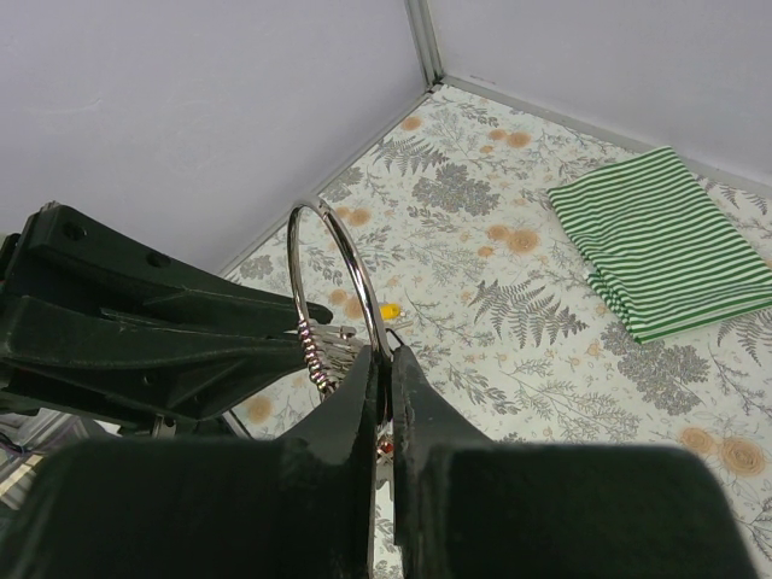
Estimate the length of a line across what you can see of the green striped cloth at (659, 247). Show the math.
Real size ≈ 19.8 cm
Opposite edges: (587, 281), (726, 217)
Size in the image = √((726 - 587)² + (281 - 217)²) = 153 px
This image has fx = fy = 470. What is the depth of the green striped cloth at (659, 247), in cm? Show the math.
Distance from the camera = focal length × real size / size in the image = 470 × 19.8 / 153 = 60.8 cm
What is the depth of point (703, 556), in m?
0.030
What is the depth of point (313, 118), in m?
0.866
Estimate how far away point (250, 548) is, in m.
0.030
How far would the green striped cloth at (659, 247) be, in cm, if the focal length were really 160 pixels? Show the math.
Distance from the camera = focal length × real size / size in the image = 160 × 19.8 / 153 = 20.7 cm
